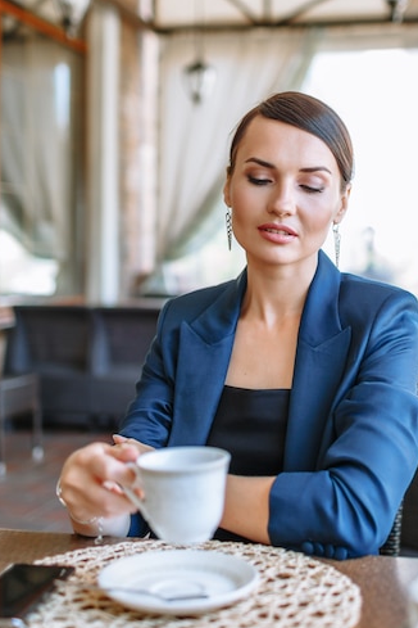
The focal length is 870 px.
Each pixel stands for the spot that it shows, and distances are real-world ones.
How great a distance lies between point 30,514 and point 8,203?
3.18 meters

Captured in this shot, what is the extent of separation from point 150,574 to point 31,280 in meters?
6.01

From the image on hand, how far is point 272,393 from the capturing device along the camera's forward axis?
149 centimetres

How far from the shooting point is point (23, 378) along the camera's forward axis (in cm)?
499

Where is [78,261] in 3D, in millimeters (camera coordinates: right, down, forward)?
(-1186, -479, 7905)

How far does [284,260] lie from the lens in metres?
1.45

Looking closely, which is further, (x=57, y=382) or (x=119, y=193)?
(x=119, y=193)

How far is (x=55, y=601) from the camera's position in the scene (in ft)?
3.19

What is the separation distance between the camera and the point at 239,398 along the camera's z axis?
150 centimetres

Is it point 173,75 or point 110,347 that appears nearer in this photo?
point 110,347

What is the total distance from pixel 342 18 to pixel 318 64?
0.49 meters

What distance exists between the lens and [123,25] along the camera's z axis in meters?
8.14

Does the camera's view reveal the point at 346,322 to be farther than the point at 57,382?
No

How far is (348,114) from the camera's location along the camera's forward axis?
854cm

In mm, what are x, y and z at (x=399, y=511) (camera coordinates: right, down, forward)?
(345, 358, 1560)

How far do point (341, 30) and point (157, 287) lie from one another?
121 inches

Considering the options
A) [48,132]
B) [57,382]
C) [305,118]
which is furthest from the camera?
[48,132]

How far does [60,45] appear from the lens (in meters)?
7.40

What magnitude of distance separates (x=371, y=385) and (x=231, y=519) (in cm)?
30

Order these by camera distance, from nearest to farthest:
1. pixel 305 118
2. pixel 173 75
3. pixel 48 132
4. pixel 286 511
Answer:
pixel 286 511
pixel 305 118
pixel 48 132
pixel 173 75

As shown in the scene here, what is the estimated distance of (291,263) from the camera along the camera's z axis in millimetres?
1492

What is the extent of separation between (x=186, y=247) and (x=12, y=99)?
2665 mm

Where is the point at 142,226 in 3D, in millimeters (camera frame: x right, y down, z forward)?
(-662, -875, 8706)
